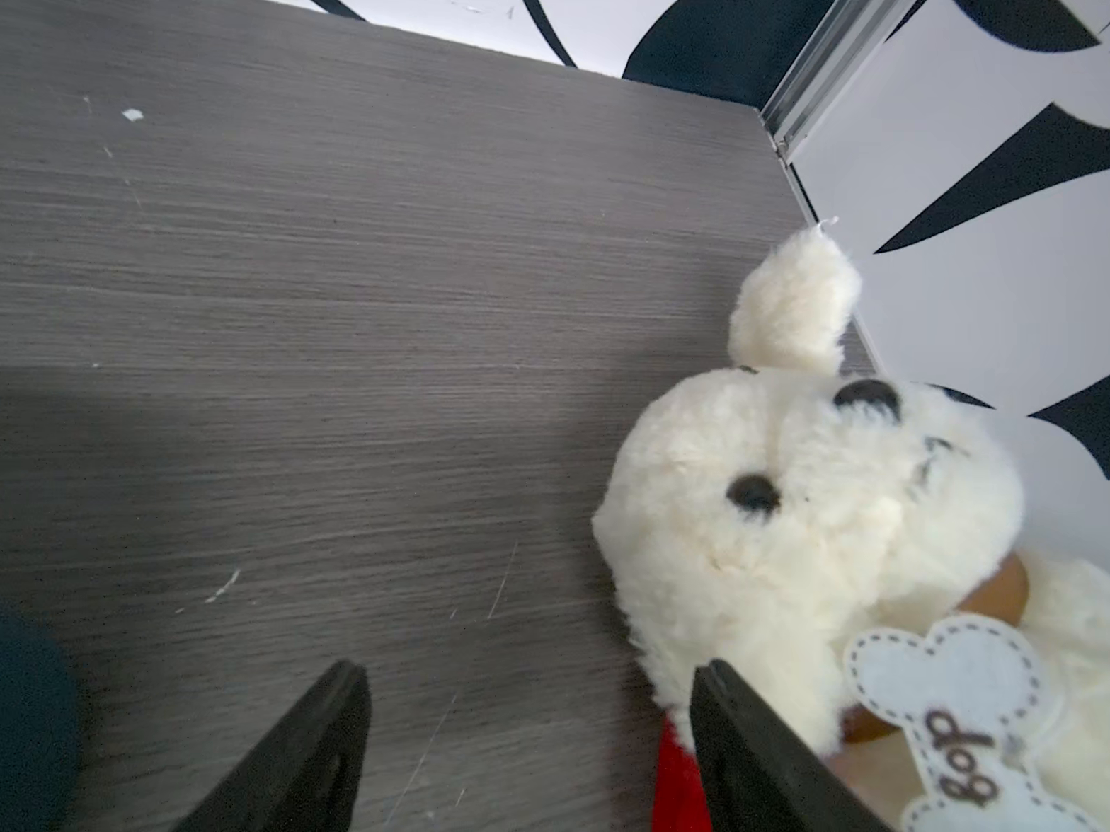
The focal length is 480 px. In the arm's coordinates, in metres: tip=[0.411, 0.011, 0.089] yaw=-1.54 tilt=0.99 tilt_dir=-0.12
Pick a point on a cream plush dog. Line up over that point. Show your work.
Cream plush dog: at (810, 511)
Going straight down, the gripper lands at: (491, 686)
Error right in the picture ≈ 0.076 m
Error up in the picture ≈ 0.041 m
Picture right, in the arm's axes = (cos(yaw), sin(yaw)) = (cos(-1.54), sin(-1.54)) = (0.031, -1.000)
Picture up, in the arm's axes = (-sin(yaw), cos(yaw)) = (1.000, 0.031)
Move = error right · picture right + error up · picture up = 0.076 · (0.031, -1.000) + 0.041 · (1.000, 0.031) = (0.043, -0.075) m
Target = tip + move = (0.411, 0.011) + (0.043, -0.075) = (0.454, -0.064) m
Distance to move = √(0.043² + (-0.075)²) = 0.086 m
Lined up already (within 0.02 m)? 0.086 ≥ 0.02, so no
